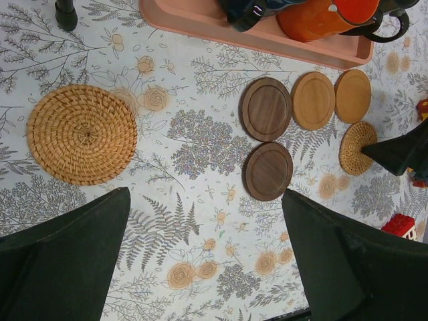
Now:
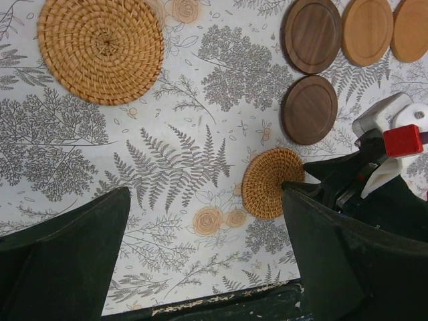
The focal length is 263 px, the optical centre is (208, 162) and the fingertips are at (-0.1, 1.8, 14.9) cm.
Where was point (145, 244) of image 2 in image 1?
[123, 302]
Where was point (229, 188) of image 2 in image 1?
[199, 245]
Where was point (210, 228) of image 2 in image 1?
[184, 281]
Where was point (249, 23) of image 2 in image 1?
[210, 105]
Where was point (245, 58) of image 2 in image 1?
[208, 134]
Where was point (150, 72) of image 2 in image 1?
[125, 155]
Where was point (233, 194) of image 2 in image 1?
[203, 250]
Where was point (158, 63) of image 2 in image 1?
[132, 147]
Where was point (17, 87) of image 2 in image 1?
[7, 177]
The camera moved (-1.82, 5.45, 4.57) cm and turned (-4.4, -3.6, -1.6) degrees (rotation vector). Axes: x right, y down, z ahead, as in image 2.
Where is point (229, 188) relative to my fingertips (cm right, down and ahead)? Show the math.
Same point in image 1: (199, 245)
Lens distortion: small
Corrected for the turn = (199, 245) rotated by (4.4, 3.6, 1.6) degrees = (214, 223)
Parallax in y = 223 - 188 = 35 px
Pixels from centre = 223 - 162 = 61 px
Depth = (focal length * move down - pixels from centre * move ahead) / parallax = (263 * 5.45 - 61 * 4.57) / 35 = (1433.35 - 278.77) / 35 = 1154.58 / 35 = 33.0 cm
Right of the camera = (x - centre x) * depth / focal length = (229 - 208) * 33.0 / 263 = 2.6 cm
Down from the camera = (y - centre y) * depth / focal length = (188 - 162) * 33.0 / 263 = 3.3 cm
From the fingertips = (right, down, depth) - fingertips = (2.6, 3.3, 33.0) - (-0.1, 1.8, 14.9) = (2.7, 1.5, 18.1) cm
Between the fingers? no
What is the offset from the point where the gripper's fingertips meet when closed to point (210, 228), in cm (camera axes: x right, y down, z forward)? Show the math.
Same point in image 1: (184, 281)
Lens distortion: small
Corrected for the turn = (184, 281) rotated by (4.4, 3.6, 1.6) degrees = (198, 257)
Parallax in y = 257 - 228 = 29 px
Pixels from centre = 257 - 162 = 95 px
Depth = (focal length * move down - pixels from centre * move ahead) / parallax = (263 * 5.45 - 95 * 4.57) / 29 = (1433.35 - 434.15) / 29 = 999.2 / 29 = 34.5 cm
Right of the camera = (x - centre x) * depth / focal length = (210 - 208) * 34.5 / 263 = 0.3 cm
Down from the camera = (y - centre y) * depth / focal length = (228 - 162) * 34.5 / 263 = 8.7 cm
From the fingertips = (right, down, depth) - fingertips = (0.3, 8.7, 34.5) - (-0.1, 1.8, 14.9) = (0.4, 6.9, 19.6) cm
Between the fingers? no
